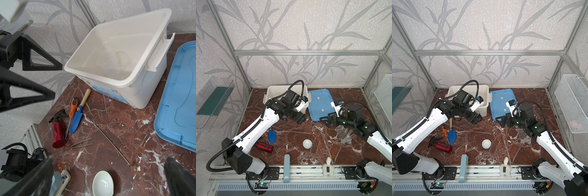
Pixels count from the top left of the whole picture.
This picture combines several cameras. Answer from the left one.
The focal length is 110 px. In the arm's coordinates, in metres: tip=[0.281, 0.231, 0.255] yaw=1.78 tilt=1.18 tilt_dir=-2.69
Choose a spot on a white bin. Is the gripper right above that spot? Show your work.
White bin: pixel (138, 96)
Spot straight below the gripper: (157, 178)
Offset right in the picture ≈ 0.010 m (measured in the arm's xy plane; from this camera angle, the point appears left of the landing spot)
Offset up in the picture ≈ 0.168 m
Picture right, in the arm's axes = (cos(yaw), sin(yaw)) = (cos(1.78), sin(1.78)) = (-0.208, 0.978)
Picture up, in the arm's axes = (-sin(yaw), cos(yaw)) = (-0.978, -0.208)
Move = offset right × picture right + offset up × picture up = 0.010 × (-0.208, 0.978) + 0.168 × (-0.978, -0.208) = (-0.166, -0.025) m
New position = tip + move = (0.281, 0.231) + (-0.166, -0.025) = (0.115, 0.206) m
Length of the move = √((-0.166)² + (-0.025)²) = 0.168 m
Lined up (within 0.02 m)? 0.168 ≥ 0.02, so no
